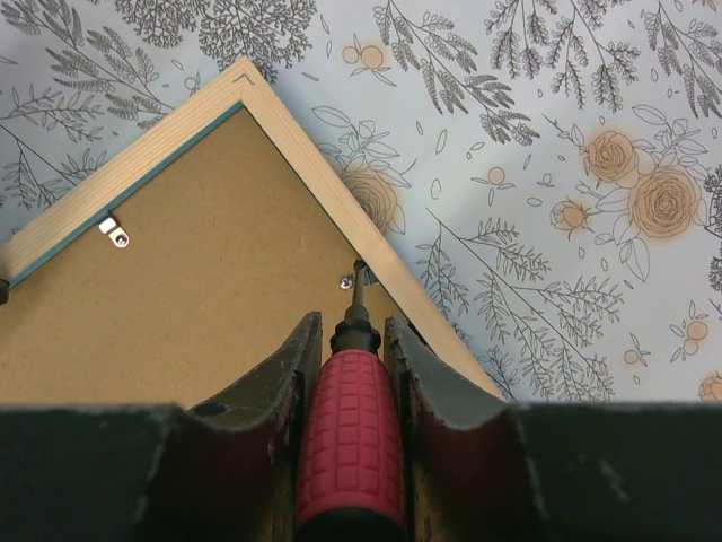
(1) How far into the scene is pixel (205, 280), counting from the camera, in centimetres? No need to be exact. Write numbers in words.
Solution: twenty-two centimetres
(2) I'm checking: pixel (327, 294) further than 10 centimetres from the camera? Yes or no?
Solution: yes
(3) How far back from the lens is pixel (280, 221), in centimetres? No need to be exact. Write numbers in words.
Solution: twenty-two centimetres
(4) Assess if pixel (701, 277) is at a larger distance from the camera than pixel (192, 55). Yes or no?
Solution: yes
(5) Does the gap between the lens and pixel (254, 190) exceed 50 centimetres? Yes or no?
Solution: no
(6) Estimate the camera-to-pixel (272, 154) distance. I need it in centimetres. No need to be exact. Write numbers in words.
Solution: twenty-two centimetres
